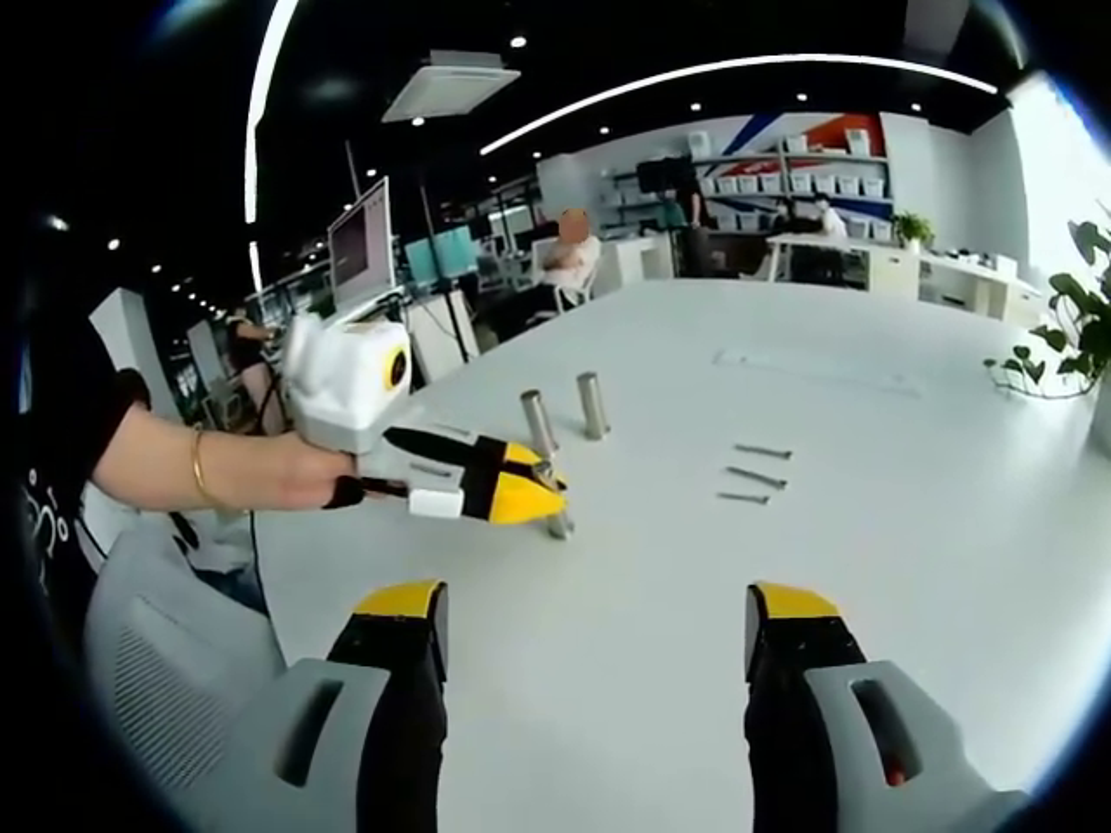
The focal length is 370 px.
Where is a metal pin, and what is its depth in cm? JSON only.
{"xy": [587, 382], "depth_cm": 33.5}
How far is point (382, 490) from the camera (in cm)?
19.9
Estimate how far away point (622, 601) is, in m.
0.202
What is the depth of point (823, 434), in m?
0.292
